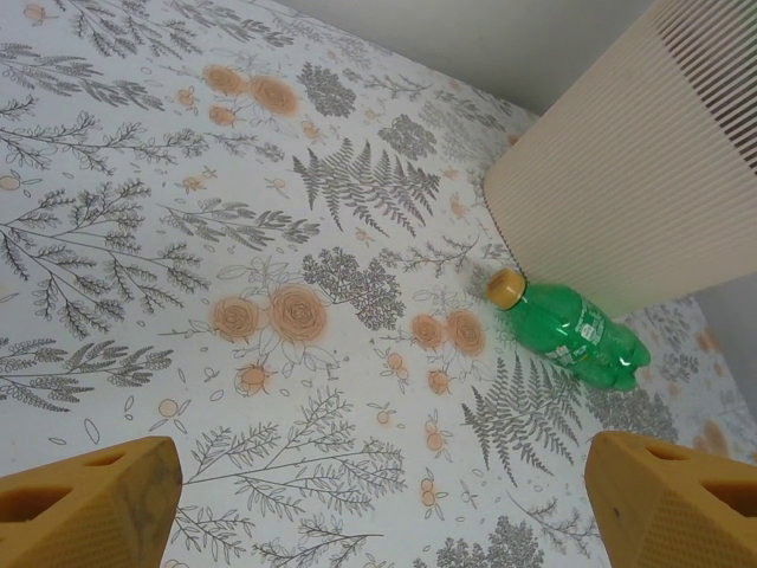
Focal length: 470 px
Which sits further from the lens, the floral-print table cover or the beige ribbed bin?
The beige ribbed bin lies farther out.

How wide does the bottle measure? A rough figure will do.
About 57 millimeters.

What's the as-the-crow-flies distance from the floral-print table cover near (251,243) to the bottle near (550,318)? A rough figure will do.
They're about 239 millimeters apart.

